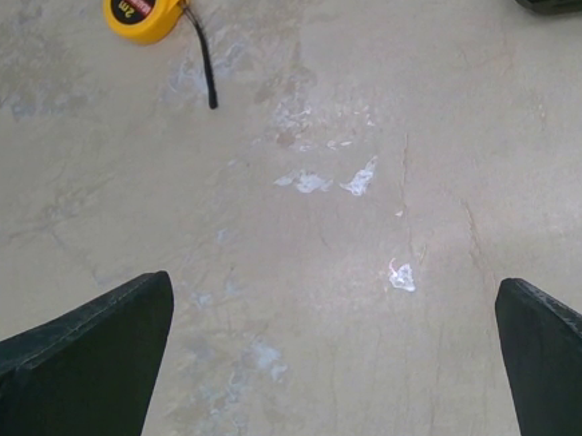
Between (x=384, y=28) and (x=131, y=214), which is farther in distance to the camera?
(x=131, y=214)

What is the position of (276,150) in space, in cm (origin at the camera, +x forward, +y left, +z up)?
(41.0, 0.9, 4.8)

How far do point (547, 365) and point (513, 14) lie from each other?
12.18 inches

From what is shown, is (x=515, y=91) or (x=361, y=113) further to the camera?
(x=361, y=113)

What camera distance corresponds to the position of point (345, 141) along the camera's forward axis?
391mm

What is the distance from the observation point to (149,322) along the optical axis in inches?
5.42

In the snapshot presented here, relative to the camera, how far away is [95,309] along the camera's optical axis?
119mm

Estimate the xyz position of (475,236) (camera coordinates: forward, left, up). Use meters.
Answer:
(0.355, -0.117, -0.011)

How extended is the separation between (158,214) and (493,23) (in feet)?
0.897

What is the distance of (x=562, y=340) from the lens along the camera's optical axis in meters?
0.097

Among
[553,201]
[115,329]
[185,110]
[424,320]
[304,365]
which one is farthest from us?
[185,110]

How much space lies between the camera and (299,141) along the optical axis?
0.404 metres

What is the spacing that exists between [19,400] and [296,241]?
31.6 centimetres

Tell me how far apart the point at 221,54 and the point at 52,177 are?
0.560 feet

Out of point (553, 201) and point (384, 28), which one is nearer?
point (553, 201)

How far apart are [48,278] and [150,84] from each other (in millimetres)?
172

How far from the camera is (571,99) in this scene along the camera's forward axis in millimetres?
336

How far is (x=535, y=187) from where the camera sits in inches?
13.46

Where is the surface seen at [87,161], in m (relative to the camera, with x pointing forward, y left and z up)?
(0.471, 0.157, 0.045)

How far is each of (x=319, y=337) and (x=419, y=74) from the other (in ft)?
0.618

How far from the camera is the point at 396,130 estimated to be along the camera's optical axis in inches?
14.87

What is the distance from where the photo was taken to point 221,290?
420 millimetres

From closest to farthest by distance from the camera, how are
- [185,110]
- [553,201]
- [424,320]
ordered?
[553,201], [424,320], [185,110]
